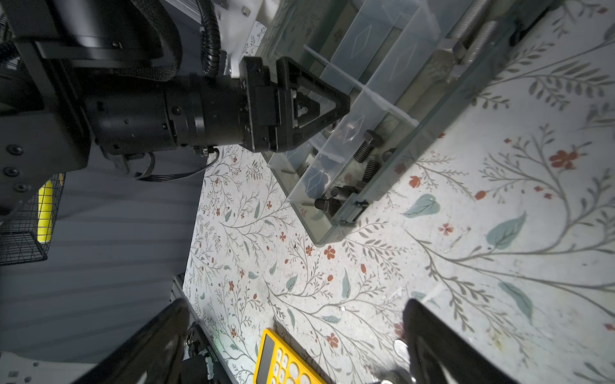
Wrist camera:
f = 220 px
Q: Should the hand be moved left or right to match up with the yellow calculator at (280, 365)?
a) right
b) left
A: b
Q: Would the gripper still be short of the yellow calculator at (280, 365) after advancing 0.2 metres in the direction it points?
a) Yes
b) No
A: b
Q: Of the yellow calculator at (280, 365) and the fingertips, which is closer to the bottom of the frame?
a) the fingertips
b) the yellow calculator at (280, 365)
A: b
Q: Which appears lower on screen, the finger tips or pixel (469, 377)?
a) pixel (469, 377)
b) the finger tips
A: a
